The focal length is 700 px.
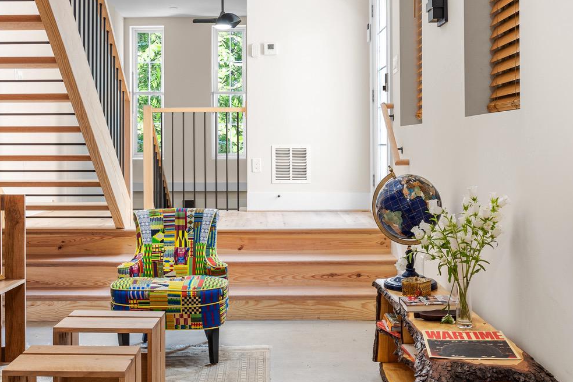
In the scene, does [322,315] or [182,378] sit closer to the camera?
[182,378]

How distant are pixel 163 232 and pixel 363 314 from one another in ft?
5.03

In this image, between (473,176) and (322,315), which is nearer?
(473,176)

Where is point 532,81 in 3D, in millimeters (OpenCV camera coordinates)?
(867, -391, 2500)

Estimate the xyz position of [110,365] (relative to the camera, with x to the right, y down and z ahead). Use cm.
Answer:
(-63, 62, 252)

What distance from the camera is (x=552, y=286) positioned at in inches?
93.4

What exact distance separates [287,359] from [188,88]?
23.5 feet

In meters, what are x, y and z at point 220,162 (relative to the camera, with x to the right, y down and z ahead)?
(-1.01, -0.44, 10.57)

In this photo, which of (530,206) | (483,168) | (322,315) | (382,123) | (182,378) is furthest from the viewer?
(382,123)

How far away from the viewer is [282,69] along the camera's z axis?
22.6 ft

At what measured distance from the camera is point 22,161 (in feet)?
16.6

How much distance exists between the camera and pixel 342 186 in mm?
7100

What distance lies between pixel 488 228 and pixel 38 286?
364 centimetres

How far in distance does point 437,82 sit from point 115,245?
2882mm

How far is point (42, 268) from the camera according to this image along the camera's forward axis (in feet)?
17.0

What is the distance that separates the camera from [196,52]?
1057 centimetres

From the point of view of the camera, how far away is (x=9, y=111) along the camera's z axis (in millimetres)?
4517

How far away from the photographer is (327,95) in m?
6.96

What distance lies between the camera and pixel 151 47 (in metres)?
10.8

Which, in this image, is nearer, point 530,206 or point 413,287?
point 530,206

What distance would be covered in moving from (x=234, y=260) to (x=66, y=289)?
1252 mm

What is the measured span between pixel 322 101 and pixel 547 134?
15.3ft

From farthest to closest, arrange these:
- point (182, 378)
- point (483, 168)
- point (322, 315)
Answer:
point (322, 315) > point (182, 378) > point (483, 168)
